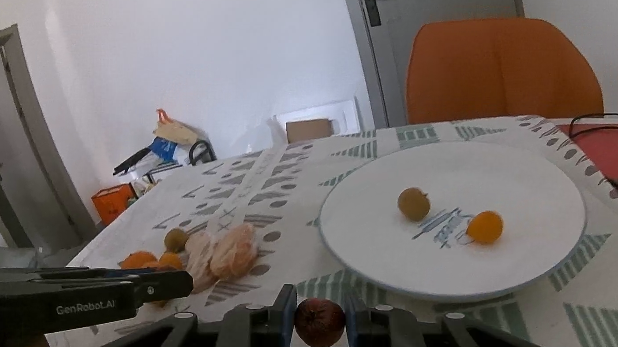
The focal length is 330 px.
Prompt: To get to the white plate located at (534, 188) in this view, which way must the green fruit located at (413, 203) slide, left or right?
Response: right

Prompt: In terms of width, is the green fruit located at (413, 203) smaller than 0.04 m? (yes/no)
Response: yes

Prompt: Would the small orange located at (484, 226) have to shift to the right or to the left to be centred horizontally in the shot?
Response: left

